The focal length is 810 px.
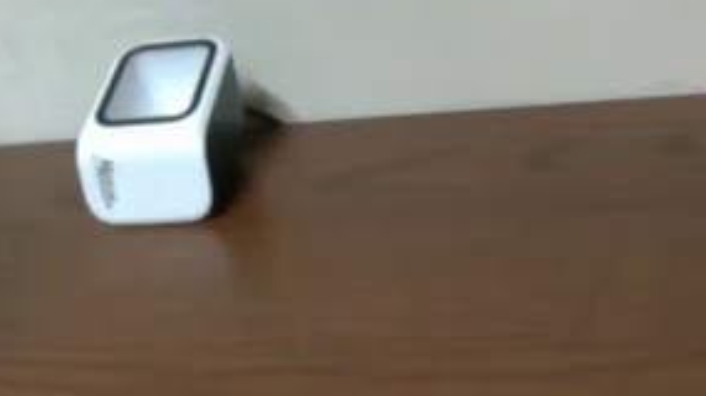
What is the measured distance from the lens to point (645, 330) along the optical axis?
0.367 metres

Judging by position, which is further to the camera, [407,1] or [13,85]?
[13,85]

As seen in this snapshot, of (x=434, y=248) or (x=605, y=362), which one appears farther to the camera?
(x=434, y=248)

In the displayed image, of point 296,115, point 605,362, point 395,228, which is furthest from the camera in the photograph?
point 296,115

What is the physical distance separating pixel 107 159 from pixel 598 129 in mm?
328

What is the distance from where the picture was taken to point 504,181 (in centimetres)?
51.1

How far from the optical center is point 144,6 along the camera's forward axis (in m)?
0.624

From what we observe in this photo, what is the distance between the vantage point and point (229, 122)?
563 mm

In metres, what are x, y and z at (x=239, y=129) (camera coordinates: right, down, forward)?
(-0.082, -0.049, 0.586)

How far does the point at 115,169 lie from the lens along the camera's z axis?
0.516 meters

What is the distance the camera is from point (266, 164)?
0.589 meters

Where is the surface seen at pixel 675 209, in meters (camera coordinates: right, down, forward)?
(0.185, 0.006, 0.453)

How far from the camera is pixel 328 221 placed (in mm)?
506

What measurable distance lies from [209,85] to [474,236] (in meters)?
0.204

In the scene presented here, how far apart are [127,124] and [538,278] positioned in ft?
0.909

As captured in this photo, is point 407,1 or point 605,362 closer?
point 605,362

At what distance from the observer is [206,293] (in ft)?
1.498

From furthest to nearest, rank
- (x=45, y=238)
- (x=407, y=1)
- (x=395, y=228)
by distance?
(x=407, y=1)
(x=45, y=238)
(x=395, y=228)

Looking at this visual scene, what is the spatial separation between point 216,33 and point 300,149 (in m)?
0.114

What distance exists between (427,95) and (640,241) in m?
0.237

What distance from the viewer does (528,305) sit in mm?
397

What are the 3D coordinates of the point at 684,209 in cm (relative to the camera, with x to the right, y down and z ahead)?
(19.0, 0.6, 45.1)

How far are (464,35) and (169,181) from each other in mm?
239
